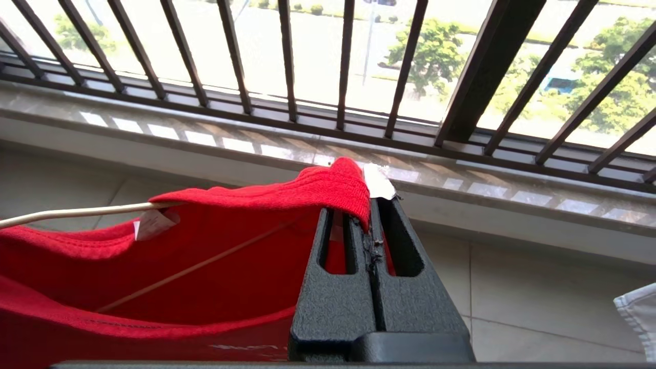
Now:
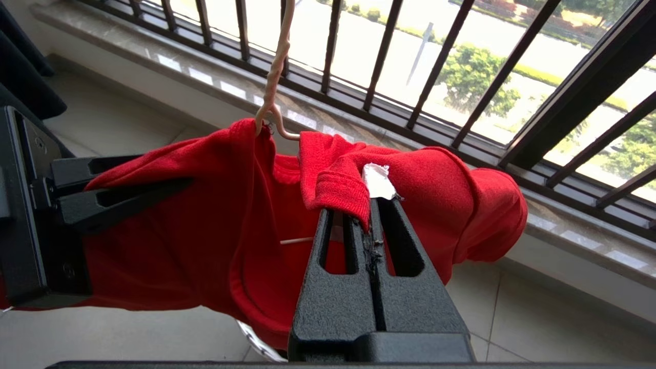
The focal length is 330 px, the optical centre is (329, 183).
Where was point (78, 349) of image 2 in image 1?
out of view
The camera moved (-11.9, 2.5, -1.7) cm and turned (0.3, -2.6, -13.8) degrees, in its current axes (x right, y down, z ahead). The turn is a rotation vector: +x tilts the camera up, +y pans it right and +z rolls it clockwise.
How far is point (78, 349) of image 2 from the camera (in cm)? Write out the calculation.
Same point in image 1: out of view, so can't triangulate
Depth by eye ≈ 87.0 cm
